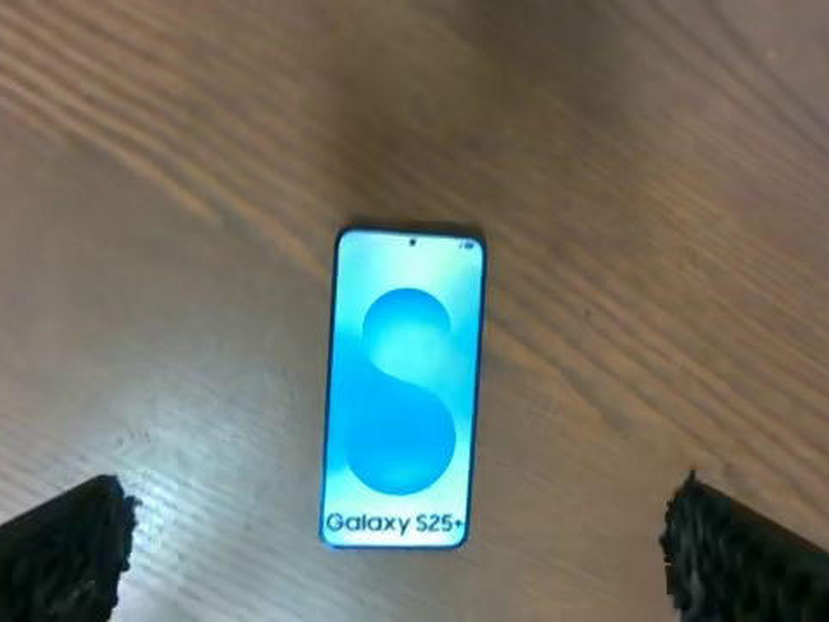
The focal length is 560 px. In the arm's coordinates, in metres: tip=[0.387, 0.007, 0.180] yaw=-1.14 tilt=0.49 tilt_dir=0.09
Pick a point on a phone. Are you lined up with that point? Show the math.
Phone: pixel (406, 389)
Where the gripper would land: (336, 381)
Offset right in the image ≈ 0.034 m
Offset up in the image ≈ -0.005 m
Image right, in the arm's axes = (cos(yaw), sin(yaw)) = (cos(-1.14), sin(-1.14)) = (0.418, -0.909)
Image up, in the arm's axes = (-sin(yaw), cos(yaw)) = (0.909, 0.418)
Move = offset right × image right + offset up × image up = 0.034 × (0.418, -0.909) + (-0.005) × (0.909, 0.418) = (0.010, -0.033) m
Goal = tip + move = (0.387, 0.007) + (0.010, -0.033) = (0.397, -0.026) m
Length of the move = √(0.010² + (-0.033)²) = 0.034 m
Lined up (within 0.02 m)? 0.034 ≥ 0.02, so no
